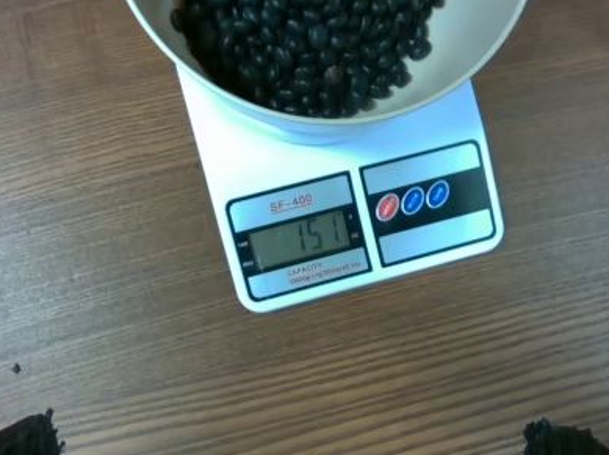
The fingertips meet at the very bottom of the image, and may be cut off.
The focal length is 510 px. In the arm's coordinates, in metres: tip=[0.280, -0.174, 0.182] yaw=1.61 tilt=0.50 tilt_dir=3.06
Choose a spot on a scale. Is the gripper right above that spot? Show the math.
Scale: pixel (362, 210)
Spot straight below the gripper: (283, 341)
Gap right in the image: about 0.041 m
Gap up in the image: about 0.072 m
Image right, in the arm's axes = (cos(yaw), sin(yaw)) = (cos(1.61), sin(1.61)) = (-0.039, 0.999)
Image up, in the arm's axes = (-sin(yaw), cos(yaw)) = (-0.999, -0.039)
Move = gap right * image right + gap up * image up = 0.041 * (-0.039, 0.999) + 0.072 * (-0.999, -0.039) = (-0.074, 0.038) m
Target = tip + move = (0.280, -0.174) + (-0.074, 0.038) = (0.206, -0.136) m
Distance to move = sqrt((-0.074)^2 + 0.038^2) = 0.083 m
Lined up (within 0.02 m)? 0.083 >= 0.02, so no
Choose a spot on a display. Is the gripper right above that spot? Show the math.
Display: pixel (290, 243)
Spot straight below the gripper: (283, 341)
Gap right in the image: about 0.003 m
Gap up in the image: about 0.054 m
Image right, in the arm's axes = (cos(yaw), sin(yaw)) = (cos(1.61), sin(1.61)) = (-0.039, 0.999)
Image up, in the arm's axes = (-sin(yaw), cos(yaw)) = (-0.999, -0.039)
Move = gap right * image right + gap up * image up = 0.003 * (-0.039, 0.999) + 0.054 * (-0.999, -0.039) = (-0.054, 0.001) m
Target = tip + move = (0.280, -0.174) + (-0.054, 0.001) = (0.226, -0.173) m
Distance to move = sqrt((-0.054)^2 + 0.001^2) = 0.054 m
Lined up (within 0.02 m)? 0.054 >= 0.02, so no
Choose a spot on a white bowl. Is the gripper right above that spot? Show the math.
White bowl: pixel (470, 24)
Spot straight below the gripper: (283, 341)
Gap right in the image: about 0.079 m
Gap up in the image: about 0.146 m
Image right, in the arm's axes = (cos(yaw), sin(yaw)) = (cos(1.61), sin(1.61)) = (-0.039, 0.999)
Image up, in the arm's axes = (-sin(yaw), cos(yaw)) = (-0.999, -0.039)
Move = gap right * image right + gap up * image up = 0.079 * (-0.039, 0.999) + 0.146 * (-0.999, -0.039) = (-0.149, 0.073) m
Target = tip + move = (0.280, -0.174) + (-0.149, 0.073) = (0.131, -0.101) m
Distance to move = sqrt((-0.149)^2 + 0.073^2) = 0.166 m
Lined up (within 0.02 m)? 0.166 >= 0.02, so no
